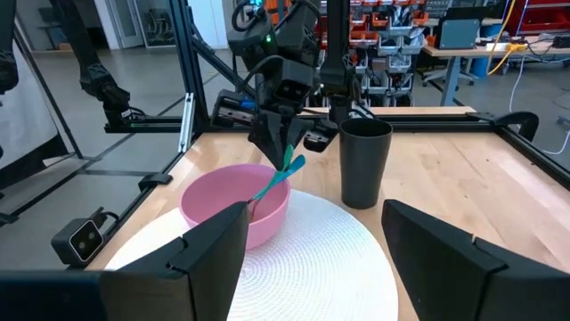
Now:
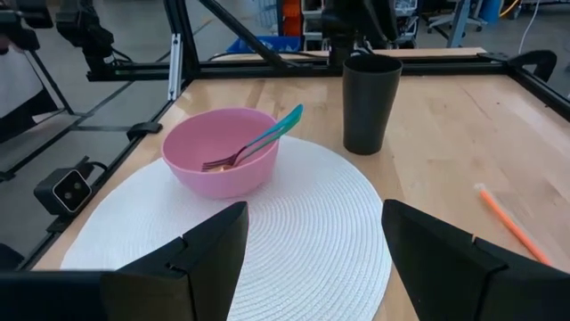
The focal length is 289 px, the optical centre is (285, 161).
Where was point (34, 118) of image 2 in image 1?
[44, 161]
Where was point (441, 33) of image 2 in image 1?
[435, 86]
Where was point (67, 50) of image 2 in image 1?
[84, 98]
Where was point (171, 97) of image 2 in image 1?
[181, 149]
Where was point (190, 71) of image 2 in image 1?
[200, 125]
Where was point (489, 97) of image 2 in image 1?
[479, 154]
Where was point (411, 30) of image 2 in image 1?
[407, 85]
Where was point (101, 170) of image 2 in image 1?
[113, 220]
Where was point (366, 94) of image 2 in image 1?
[362, 155]
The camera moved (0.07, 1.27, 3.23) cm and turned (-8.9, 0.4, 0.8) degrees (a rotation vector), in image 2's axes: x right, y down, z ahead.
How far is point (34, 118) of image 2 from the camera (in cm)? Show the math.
Match in image 1: (44, 161)
Lens distortion: small
Without the rotation = (44, 161) rotated by (8.9, -0.4, -0.8) degrees = (38, 119)
Disparity in x = 38 - 34 = 4 px, too small to triangulate
Depth by eye ~ 220.9 cm
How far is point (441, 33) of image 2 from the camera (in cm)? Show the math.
Match in image 1: (435, 86)
Lens distortion: small
Without the rotation = (435, 86) rotated by (8.9, -0.4, -0.8) degrees = (439, 34)
Disparity in x = 439 - 441 = -2 px, too small to triangulate
Depth by eye ~ 331.4 cm
